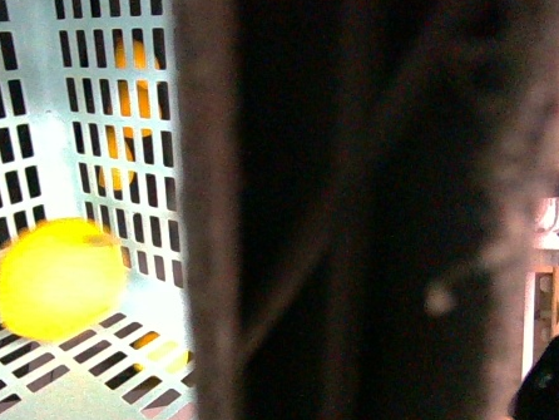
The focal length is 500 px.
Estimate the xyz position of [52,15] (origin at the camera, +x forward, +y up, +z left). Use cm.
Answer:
(29.5, 11.6, 13.6)

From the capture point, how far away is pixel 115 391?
0.874ft

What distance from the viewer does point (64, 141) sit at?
12.87 inches

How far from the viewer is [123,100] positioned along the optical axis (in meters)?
0.288

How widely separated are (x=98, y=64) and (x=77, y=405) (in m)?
0.193

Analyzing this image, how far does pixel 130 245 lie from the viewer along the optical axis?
324 millimetres

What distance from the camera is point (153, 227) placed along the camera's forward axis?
310mm

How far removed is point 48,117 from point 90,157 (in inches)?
1.53

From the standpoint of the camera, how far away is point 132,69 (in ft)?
0.904

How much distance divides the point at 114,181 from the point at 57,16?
10.3cm

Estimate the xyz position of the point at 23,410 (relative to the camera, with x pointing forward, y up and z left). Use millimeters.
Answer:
(251, -107, 137)

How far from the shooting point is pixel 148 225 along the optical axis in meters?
0.311

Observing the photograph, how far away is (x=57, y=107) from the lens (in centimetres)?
31.7

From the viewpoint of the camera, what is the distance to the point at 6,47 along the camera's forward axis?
294 millimetres

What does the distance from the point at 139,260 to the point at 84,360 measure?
72mm

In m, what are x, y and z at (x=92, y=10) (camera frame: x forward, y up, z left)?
(0.279, 0.112, 0.105)
